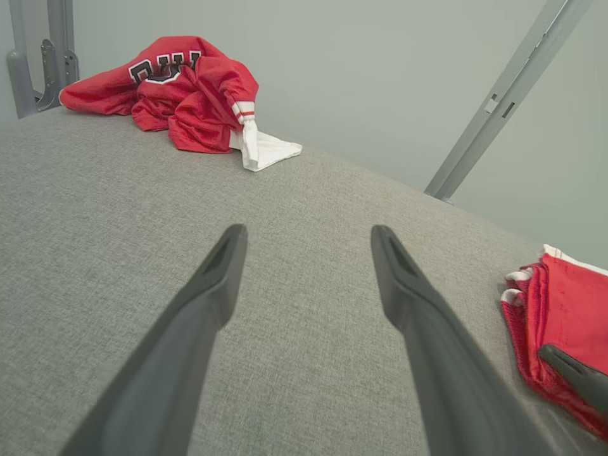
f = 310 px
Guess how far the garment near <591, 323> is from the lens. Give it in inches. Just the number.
9.8
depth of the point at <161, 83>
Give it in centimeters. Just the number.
32.1
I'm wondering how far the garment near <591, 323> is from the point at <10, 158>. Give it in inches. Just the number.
19.7
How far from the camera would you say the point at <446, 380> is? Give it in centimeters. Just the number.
6.3
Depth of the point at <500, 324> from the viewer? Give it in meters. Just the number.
0.272
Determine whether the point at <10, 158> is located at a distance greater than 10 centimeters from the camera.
yes
